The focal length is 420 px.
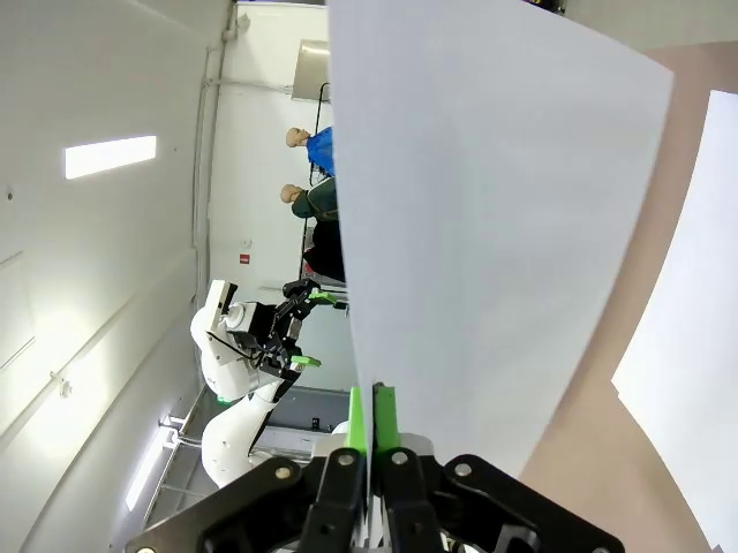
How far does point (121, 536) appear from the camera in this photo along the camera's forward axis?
2.49m

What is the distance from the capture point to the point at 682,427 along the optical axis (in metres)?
0.26

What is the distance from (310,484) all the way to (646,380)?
1.124ft

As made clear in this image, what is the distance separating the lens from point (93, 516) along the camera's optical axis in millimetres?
2159

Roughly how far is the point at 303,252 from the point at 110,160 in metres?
2.29

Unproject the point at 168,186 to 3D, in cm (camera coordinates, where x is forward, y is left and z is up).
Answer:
(320.6, 173.6, 88.5)

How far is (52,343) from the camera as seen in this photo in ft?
6.10

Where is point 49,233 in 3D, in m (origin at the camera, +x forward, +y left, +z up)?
(1.765, 1.753, 0.305)

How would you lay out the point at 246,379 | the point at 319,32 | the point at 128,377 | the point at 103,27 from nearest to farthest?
the point at 246,379, the point at 103,27, the point at 128,377, the point at 319,32

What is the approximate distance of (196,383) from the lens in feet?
14.73

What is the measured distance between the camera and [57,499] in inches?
69.54

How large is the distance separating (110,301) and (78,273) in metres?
0.45

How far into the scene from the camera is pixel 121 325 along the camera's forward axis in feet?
8.60

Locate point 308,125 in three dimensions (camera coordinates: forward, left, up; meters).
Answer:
(3.866, 0.623, 1.623)

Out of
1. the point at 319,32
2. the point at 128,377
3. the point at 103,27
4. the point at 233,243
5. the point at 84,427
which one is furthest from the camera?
the point at 233,243

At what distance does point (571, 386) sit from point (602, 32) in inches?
81.01

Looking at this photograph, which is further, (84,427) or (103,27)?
(84,427)

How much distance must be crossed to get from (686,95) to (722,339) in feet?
0.71

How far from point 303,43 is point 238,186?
1.61 metres

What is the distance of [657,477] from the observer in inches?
10.55

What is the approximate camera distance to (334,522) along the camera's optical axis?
77mm

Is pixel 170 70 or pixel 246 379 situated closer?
pixel 246 379

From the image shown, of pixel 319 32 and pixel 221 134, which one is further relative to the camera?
pixel 221 134
